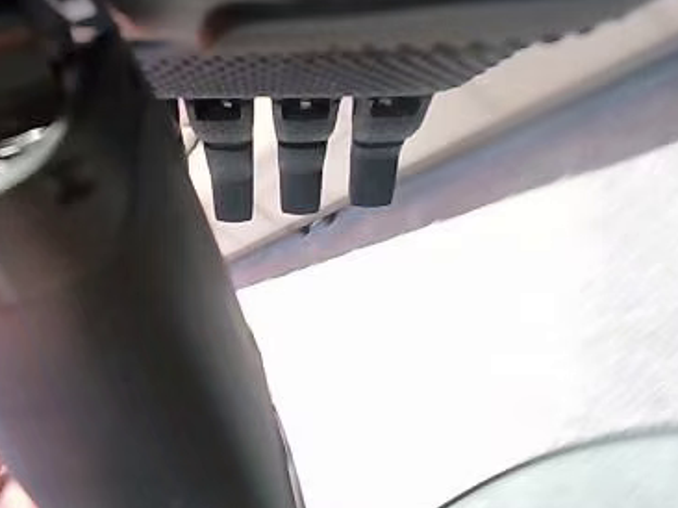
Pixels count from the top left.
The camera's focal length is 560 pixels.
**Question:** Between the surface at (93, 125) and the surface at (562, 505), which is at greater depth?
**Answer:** The surface at (562, 505), it's more distant.

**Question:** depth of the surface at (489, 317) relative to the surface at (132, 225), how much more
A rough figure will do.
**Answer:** The gap is 85 cm.

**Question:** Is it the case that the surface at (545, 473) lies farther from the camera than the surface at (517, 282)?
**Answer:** nope

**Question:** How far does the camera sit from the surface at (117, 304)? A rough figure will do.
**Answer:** 6 cm.

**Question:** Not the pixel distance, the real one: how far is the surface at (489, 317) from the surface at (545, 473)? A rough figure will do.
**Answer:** My estimate is 66 cm.

